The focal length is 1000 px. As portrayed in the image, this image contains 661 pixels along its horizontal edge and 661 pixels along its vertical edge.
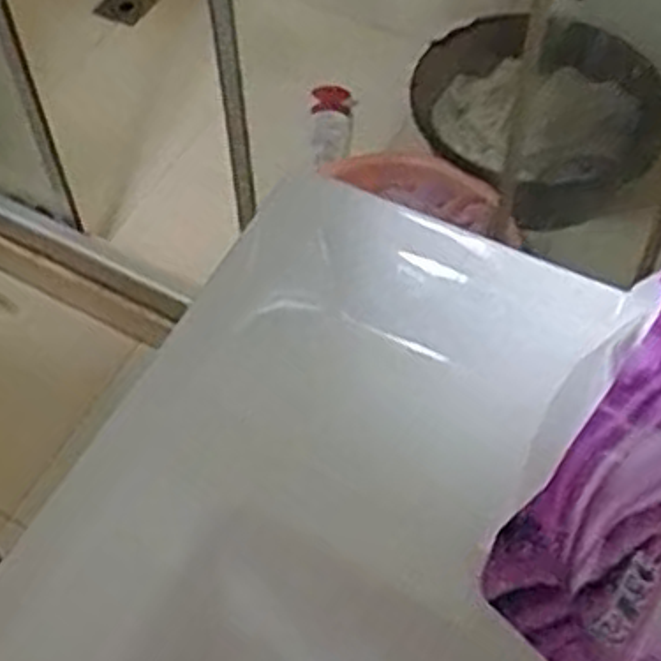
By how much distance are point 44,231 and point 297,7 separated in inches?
26.18

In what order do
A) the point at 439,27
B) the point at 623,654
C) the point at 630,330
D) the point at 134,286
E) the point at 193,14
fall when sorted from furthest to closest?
the point at 193,14 > the point at 439,27 > the point at 134,286 > the point at 630,330 > the point at 623,654

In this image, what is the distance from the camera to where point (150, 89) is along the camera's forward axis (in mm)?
1941

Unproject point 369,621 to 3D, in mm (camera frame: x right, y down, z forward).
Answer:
(16, 126, 474)

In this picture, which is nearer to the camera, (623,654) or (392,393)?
(623,654)

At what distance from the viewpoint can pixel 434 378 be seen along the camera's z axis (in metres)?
0.514

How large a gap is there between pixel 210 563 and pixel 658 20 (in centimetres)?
129.9

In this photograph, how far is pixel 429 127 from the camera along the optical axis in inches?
61.49

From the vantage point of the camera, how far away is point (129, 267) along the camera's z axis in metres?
1.398

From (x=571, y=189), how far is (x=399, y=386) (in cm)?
99.7

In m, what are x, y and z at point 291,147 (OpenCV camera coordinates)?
(-0.070, -0.330, 1.774)

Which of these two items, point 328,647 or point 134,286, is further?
point 134,286

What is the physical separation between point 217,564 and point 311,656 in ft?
0.192

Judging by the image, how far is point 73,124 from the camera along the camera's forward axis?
6.436 ft

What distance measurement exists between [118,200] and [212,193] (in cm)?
20.3

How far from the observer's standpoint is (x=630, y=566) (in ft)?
1.281

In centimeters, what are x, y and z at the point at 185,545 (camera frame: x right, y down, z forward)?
(-7.0, 10.1, 49.7)

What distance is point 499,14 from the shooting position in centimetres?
156.5

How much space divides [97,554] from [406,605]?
0.157m

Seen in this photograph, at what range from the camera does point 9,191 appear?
144.2 cm

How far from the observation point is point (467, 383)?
0.506 meters

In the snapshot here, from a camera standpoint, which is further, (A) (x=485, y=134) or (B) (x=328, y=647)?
(A) (x=485, y=134)

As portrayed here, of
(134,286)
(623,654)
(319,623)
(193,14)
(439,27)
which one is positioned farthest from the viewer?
(193,14)
